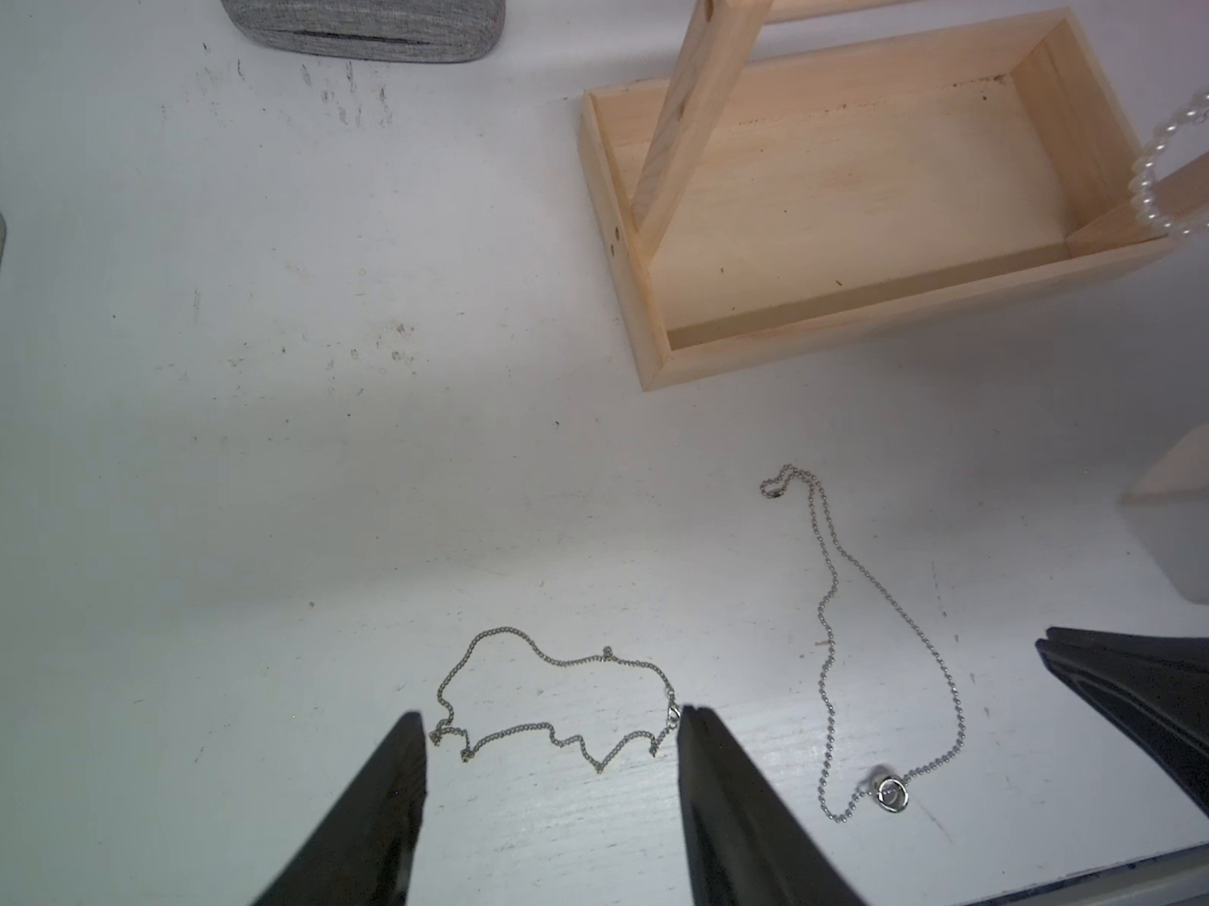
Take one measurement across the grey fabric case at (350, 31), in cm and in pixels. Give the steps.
True size ≈ 14.7 cm
Edge pixels: (242, 31), (501, 31)
Apparent size = 501 − 242 = 259 px
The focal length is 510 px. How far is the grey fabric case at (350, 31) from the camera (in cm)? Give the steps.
Distance = focal length × true size / apparent size = 510 × 14.7 / 259 = 28.9 cm
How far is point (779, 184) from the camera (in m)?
0.307
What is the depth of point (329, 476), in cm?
26.0
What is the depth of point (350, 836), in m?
0.066
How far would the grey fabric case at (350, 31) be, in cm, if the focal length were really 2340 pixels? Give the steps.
Distance = focal length × true size / apparent size = 2340 × 14.7 / 259 = 132.8 cm
